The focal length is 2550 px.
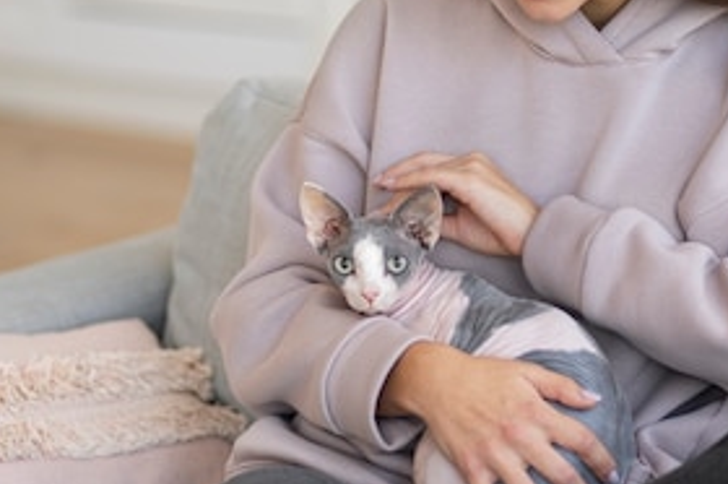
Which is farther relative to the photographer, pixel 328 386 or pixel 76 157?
pixel 76 157

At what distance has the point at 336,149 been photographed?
2178mm

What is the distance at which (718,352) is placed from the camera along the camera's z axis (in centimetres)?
192

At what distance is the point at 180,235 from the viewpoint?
2472mm

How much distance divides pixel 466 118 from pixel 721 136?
0.25 m

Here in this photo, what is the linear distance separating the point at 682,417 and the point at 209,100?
3245 mm

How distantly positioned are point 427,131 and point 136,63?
3.15 metres

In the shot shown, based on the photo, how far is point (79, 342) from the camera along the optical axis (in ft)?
7.69

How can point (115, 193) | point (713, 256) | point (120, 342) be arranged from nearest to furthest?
point (713, 256)
point (120, 342)
point (115, 193)

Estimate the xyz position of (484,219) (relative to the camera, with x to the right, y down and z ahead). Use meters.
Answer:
(0.10, -0.02, 2.06)

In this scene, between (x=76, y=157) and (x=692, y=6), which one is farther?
(x=76, y=157)

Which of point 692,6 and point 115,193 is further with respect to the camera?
point 115,193

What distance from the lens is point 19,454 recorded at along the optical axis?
219 centimetres

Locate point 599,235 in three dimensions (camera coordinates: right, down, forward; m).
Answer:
(0.18, -0.01, 1.99)

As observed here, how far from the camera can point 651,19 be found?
2.08 meters

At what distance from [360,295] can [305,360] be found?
69 mm

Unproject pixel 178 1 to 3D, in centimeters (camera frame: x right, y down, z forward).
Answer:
(-38, -49, 516)

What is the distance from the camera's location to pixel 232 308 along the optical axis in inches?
84.5

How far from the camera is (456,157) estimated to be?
2116 millimetres

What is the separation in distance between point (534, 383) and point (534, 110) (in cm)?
28

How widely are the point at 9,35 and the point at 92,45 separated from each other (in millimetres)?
239

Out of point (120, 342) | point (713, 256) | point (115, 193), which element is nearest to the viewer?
point (713, 256)

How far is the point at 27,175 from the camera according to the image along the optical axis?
5011mm
